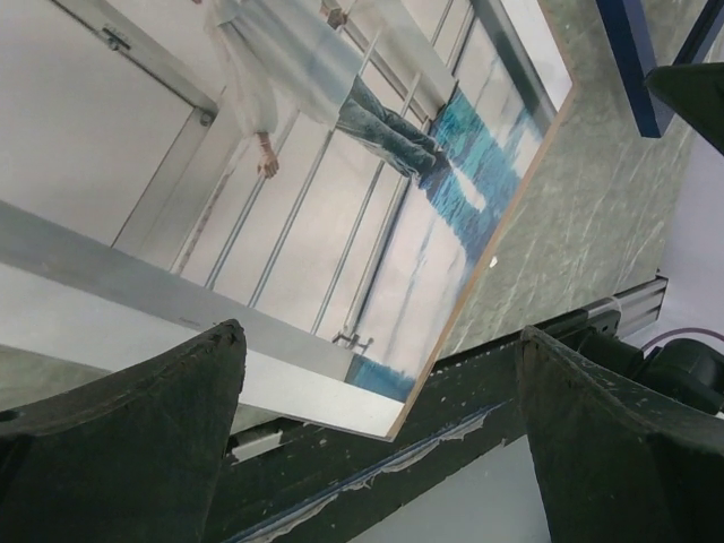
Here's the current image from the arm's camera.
(1) How long would a straight line from the point at column 421, row 39 to the point at column 8, row 427 be, in millimetres?
Solution: Approximately 247 mm.
(2) i need the depth for the point at column 421, row 39
Use millimetres.
Solution: Roughly 256 mm.
(3) Quick one: depth of the point at column 145, row 368, in millimetres?
Solution: Close to 106 mm.
(4) How far is the point at column 264, row 238 to the point at column 145, row 368, in millimetres?
Solution: Around 132 mm, point to point.
(5) Give me the depth of the point at column 622, row 27. Use millimetres.
Solution: Estimated at 366 mm.
(6) Which of these two is further from the camera: the point at column 508, row 156, the point at column 162, row 89?
Solution: The point at column 508, row 156 is farther.
(7) At what distance from the camera does the point at column 8, row 427 appear, in millimetres?
Solution: The depth is 74 mm.
(8) Tell me the distance from the camera to the point at column 264, row 238. Use millimetres.
Solution: I'd say 233 mm.
